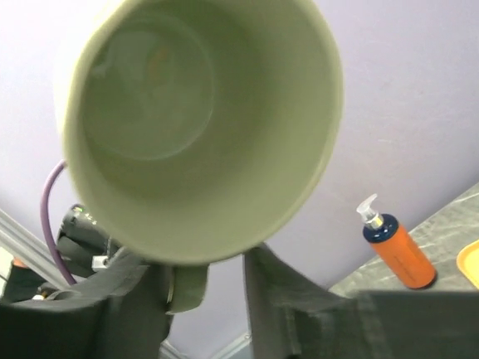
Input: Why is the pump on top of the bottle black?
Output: The pump on top of the bottle is not black; it is whitish and translucent.
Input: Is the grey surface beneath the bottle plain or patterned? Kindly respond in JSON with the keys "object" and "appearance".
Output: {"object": "grey surface beneath the bottle", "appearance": "patterned"}
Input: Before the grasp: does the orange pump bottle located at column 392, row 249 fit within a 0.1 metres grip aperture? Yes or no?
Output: Yes
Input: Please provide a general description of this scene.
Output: A pale cup or mug is held close to the camera by dark gripper fingers, with its open mouth facing the viewer. Behind it is a plain, pale lavender-grey surface, with a dispenser bottle and part of a yellow-orange object on a grey patterned surface to the right. Part of some dark equipment with a purple cable is visible on the left.
